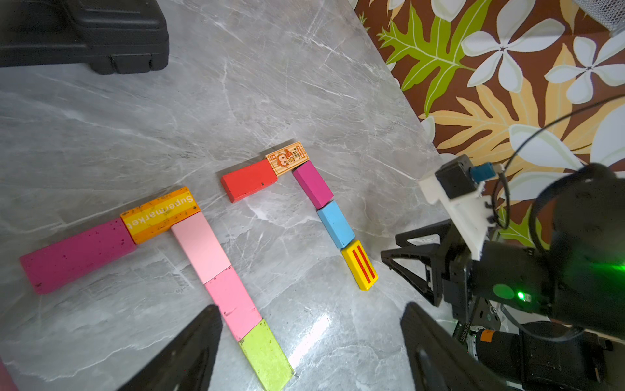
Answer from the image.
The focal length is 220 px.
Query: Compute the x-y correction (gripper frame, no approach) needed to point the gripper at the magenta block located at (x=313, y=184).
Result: The gripper should go 0.1 inches right and 1.5 inches down.
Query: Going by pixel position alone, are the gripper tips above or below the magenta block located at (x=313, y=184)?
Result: The gripper tips appear below the magenta block located at (x=313, y=184) in the picture.
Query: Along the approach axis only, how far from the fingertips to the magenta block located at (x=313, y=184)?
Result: Something like 8.4 inches.
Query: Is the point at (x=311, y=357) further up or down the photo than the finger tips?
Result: The point at (x=311, y=357) is further down in the photo.
